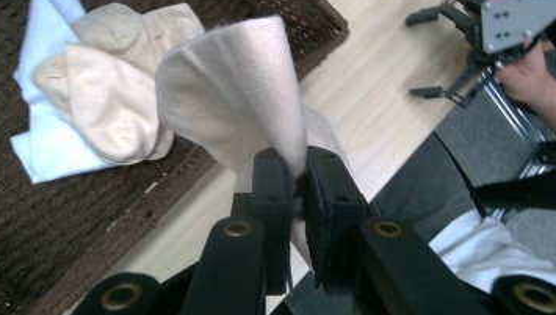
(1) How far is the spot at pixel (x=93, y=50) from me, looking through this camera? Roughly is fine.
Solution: That's 29 centimetres.
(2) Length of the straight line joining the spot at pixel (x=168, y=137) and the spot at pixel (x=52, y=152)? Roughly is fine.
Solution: My estimate is 11 centimetres.
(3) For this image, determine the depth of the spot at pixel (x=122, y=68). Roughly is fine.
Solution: 30 centimetres.
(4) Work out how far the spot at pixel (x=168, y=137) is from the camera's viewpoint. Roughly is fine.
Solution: The spot at pixel (x=168, y=137) sits about 35 centimetres away.
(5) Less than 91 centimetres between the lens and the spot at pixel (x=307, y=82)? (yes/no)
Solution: yes
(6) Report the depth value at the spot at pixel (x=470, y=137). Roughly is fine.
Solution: Roughly 139 centimetres.
